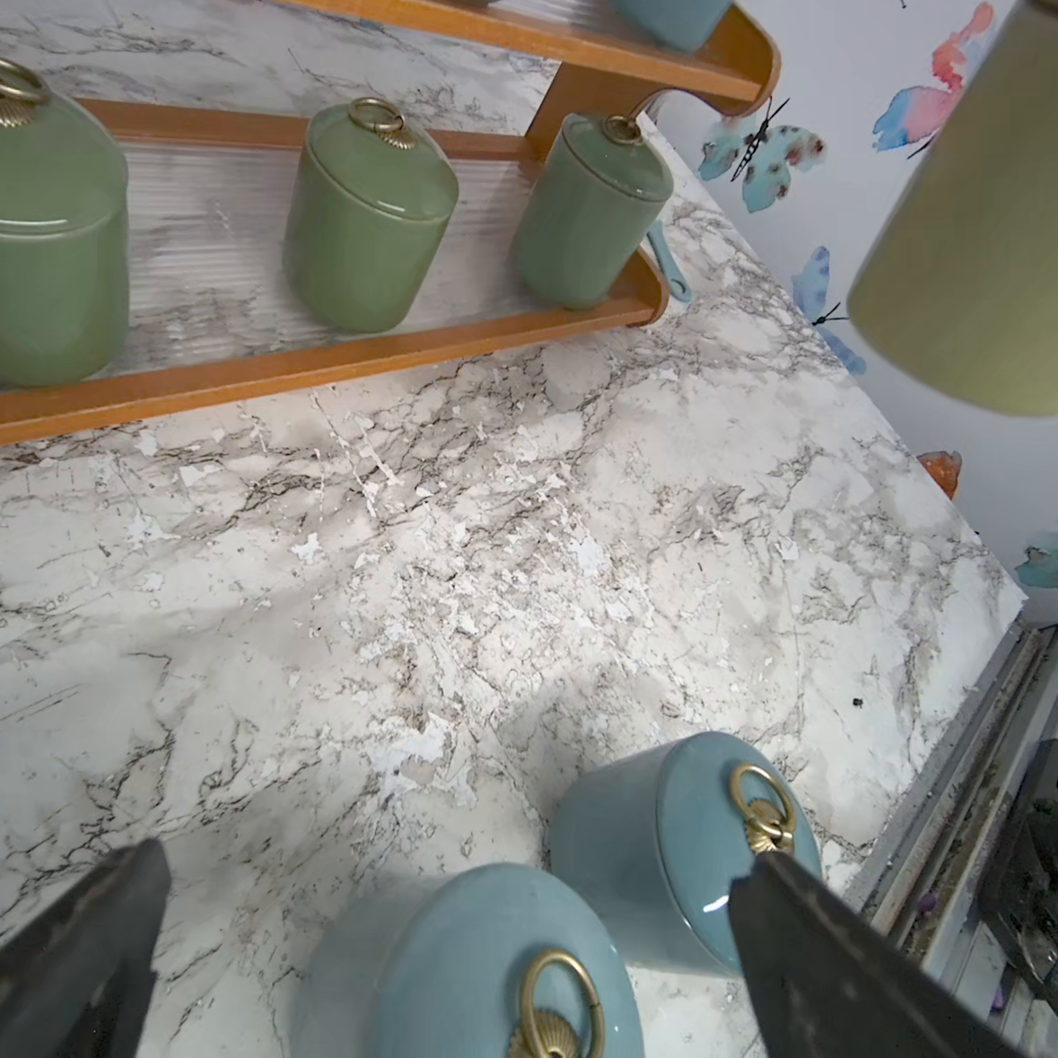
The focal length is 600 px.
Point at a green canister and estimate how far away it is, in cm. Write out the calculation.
Position in the image: (607, 185)
Endpoints: (536, 185), (645, 234)
Apparent size = √((645 − 536)² + (234 − 185)²) = 120 px
Real size ≈ 7.4 cm
Depth = focal length × real size ÷ apparent size = 600 × 7.4 ÷ 120 = 37.0 cm
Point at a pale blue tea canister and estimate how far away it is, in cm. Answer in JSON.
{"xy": [480, 955], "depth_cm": 14.7}
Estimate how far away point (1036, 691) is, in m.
0.50
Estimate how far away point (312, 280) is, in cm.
30.4
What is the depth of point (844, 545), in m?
0.47
